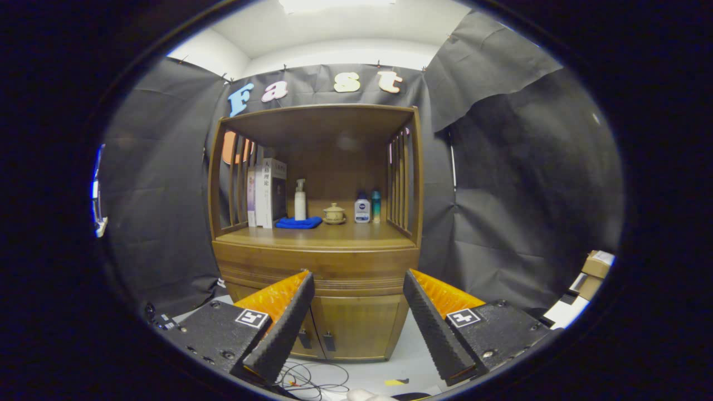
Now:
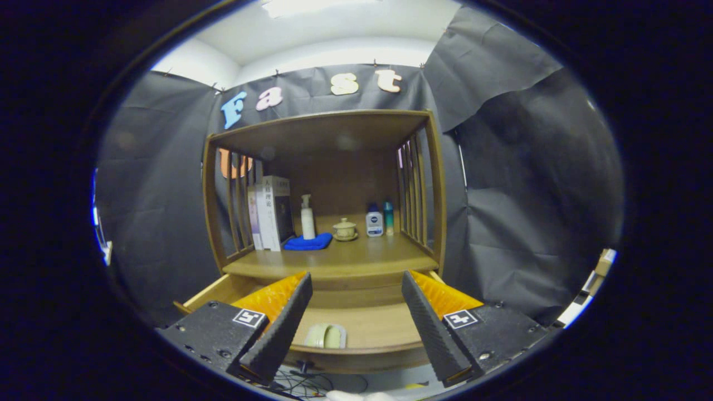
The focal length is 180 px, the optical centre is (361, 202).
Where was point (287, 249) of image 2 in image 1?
[279, 227]
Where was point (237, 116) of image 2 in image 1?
[243, 106]
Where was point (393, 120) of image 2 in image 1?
[385, 115]
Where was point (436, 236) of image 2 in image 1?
[415, 217]
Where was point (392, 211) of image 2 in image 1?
[380, 200]
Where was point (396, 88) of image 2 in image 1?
[396, 89]
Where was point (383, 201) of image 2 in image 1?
[372, 190]
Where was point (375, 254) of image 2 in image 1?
[361, 239]
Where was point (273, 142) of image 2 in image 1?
[276, 128]
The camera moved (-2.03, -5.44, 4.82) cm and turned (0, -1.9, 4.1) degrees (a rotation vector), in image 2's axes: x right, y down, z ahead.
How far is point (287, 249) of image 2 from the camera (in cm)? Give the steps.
In image 1: (279, 227)
Lens distortion: too large to triangulate
Depth by eye ≈ 53.1 cm
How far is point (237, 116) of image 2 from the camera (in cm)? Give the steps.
In image 1: (243, 106)
Lens distortion: too large to triangulate
Depth by eye ≈ 95.0 cm
